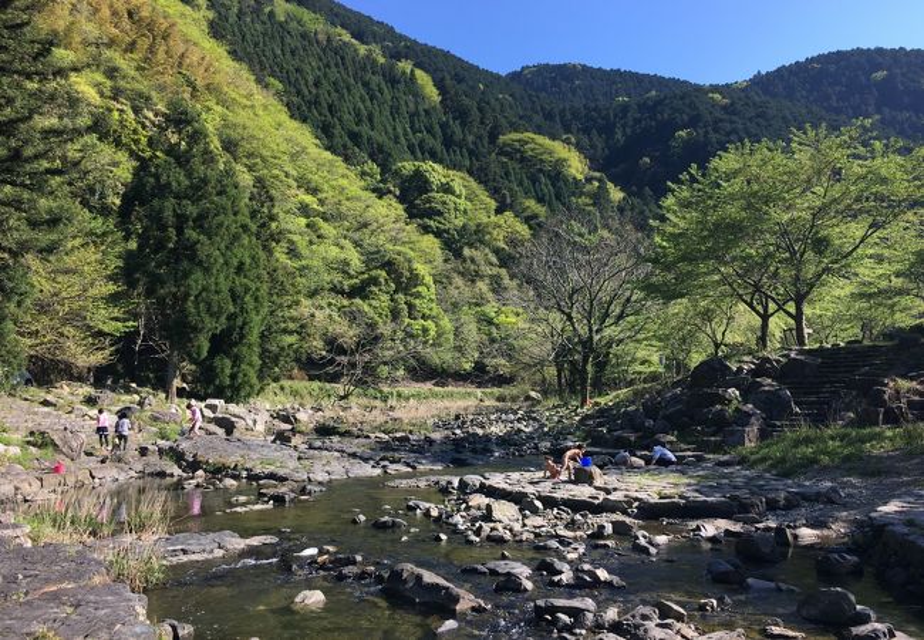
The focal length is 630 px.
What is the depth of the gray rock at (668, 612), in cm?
751.6
